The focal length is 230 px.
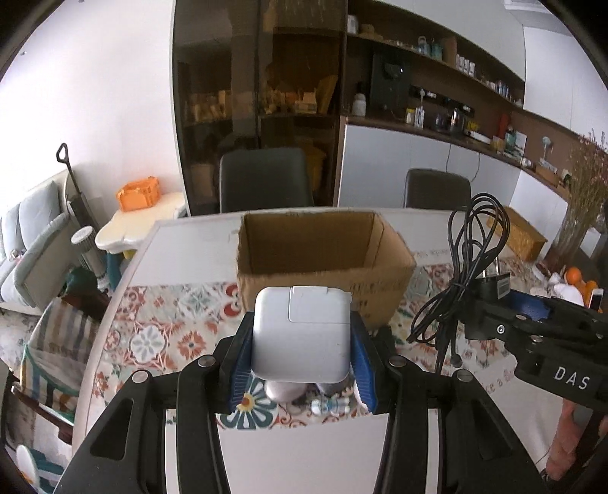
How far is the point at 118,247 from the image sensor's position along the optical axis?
3.303ft

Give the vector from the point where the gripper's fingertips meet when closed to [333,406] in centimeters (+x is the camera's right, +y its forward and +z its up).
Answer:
(4.2, 13.0, -15.9)

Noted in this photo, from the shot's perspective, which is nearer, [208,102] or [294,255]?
[294,255]

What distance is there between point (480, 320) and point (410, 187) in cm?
75.4

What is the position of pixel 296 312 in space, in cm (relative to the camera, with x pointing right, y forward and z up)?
(-0.2, 10.0, -2.4)

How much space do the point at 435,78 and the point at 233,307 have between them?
1855 millimetres

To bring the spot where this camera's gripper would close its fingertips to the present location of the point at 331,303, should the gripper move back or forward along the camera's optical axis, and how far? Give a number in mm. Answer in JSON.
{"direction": "back", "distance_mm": 29}

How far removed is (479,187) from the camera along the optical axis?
3.900 feet

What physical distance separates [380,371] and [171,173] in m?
1.72

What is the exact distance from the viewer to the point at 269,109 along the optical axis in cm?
101.1

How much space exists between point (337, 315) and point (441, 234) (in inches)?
27.36

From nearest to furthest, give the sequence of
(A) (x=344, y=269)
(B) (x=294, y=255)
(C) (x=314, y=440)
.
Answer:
(C) (x=314, y=440)
(B) (x=294, y=255)
(A) (x=344, y=269)

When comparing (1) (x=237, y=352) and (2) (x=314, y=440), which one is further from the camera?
(2) (x=314, y=440)

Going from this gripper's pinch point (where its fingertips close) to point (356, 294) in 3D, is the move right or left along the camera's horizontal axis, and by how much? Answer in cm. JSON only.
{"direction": "right", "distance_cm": 7.0}

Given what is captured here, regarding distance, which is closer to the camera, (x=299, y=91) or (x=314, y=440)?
(x=314, y=440)

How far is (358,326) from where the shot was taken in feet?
0.33

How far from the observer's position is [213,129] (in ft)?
3.35

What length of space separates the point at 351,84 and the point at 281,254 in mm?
1348

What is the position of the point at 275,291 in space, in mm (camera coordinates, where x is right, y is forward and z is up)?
(-12, 106, -15)

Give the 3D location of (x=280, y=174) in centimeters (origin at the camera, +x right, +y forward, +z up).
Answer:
(-9.1, 93.9, 35.5)

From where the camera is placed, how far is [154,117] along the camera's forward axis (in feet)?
3.62

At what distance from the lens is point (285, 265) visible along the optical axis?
427 millimetres

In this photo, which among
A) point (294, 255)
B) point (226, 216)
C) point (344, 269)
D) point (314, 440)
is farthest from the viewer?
point (226, 216)

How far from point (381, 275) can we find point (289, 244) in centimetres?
17.8

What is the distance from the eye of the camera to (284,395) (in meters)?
0.27

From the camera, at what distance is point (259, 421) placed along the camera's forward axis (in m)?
0.26

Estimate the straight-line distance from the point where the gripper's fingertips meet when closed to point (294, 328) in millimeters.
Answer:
34
